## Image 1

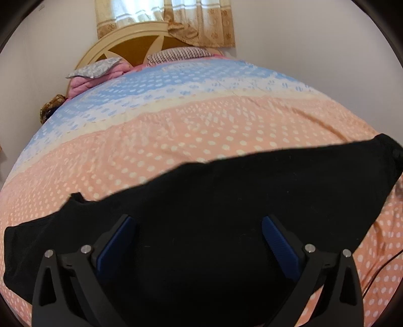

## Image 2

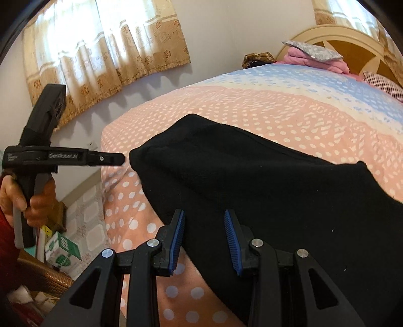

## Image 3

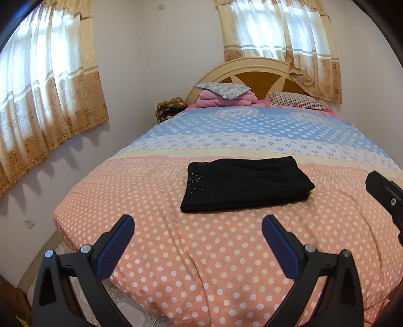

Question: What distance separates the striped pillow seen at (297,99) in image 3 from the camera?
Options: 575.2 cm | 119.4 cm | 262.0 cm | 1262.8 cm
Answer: 119.4 cm

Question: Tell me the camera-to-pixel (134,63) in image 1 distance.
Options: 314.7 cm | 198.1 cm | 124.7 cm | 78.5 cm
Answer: 124.7 cm

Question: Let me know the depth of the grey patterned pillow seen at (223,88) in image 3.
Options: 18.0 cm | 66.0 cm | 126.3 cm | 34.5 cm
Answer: 126.3 cm

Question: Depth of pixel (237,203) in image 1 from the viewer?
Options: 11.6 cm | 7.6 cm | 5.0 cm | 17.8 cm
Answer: 11.6 cm

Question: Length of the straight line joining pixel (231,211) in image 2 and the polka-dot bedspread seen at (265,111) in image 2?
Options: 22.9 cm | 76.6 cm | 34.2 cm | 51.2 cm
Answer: 22.9 cm

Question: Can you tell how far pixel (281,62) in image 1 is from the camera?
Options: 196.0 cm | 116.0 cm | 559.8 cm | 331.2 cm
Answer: 116.0 cm

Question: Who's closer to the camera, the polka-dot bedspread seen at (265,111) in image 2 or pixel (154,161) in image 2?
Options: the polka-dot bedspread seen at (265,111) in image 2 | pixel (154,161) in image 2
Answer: pixel (154,161) in image 2

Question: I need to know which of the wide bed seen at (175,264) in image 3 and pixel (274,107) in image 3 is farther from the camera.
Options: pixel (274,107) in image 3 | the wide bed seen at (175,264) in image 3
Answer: pixel (274,107) in image 3

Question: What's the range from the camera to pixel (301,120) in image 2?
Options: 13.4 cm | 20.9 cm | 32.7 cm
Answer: 20.9 cm

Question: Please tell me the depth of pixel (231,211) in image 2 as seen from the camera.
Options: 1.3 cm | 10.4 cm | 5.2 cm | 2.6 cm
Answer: 10.4 cm

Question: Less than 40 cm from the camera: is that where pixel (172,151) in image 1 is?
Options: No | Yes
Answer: Yes

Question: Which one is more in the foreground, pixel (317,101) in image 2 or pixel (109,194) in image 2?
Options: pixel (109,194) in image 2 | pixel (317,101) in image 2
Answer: pixel (109,194) in image 2

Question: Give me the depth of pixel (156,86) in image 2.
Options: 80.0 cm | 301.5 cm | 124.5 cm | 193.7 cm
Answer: 124.5 cm

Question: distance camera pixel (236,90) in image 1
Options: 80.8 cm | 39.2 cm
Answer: 39.2 cm

